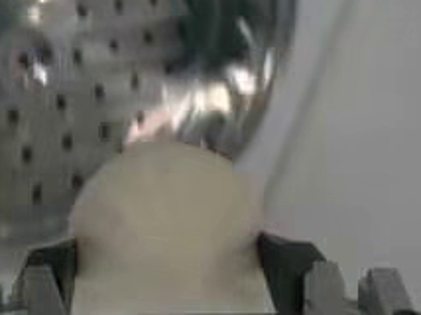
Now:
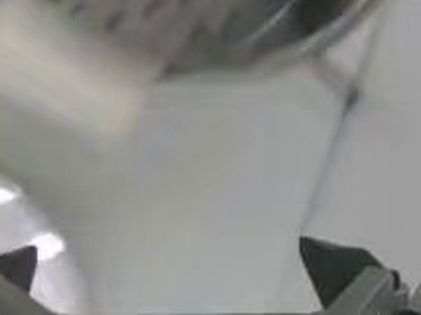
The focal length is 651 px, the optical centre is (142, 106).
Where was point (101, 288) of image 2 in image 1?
out of view
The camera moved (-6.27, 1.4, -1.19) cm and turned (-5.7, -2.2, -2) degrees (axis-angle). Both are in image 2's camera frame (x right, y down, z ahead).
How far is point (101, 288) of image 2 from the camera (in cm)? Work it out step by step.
In image 1: out of view, so can't triangulate
Depth: about 53.2 cm
